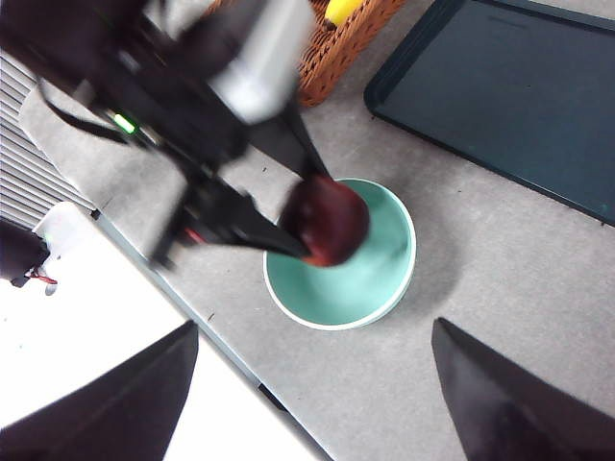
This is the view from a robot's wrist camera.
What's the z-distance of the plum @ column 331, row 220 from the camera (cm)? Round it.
26 cm.
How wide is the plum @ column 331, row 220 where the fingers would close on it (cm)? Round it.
6 cm.
